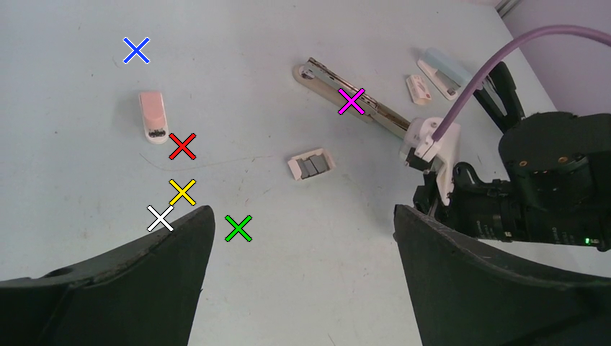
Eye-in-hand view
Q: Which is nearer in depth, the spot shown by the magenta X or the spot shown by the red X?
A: spot shown by the red X
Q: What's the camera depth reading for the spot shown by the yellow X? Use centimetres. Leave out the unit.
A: 37.5
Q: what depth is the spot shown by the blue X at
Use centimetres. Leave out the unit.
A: 43.2
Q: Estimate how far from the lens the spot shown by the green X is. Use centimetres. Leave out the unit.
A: 37.9
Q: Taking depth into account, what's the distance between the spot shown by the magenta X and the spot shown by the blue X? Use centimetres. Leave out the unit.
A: 32.4
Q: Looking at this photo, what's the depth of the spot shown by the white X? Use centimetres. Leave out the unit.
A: 35.6
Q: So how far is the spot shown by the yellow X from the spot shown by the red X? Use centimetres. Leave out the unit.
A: 6.3
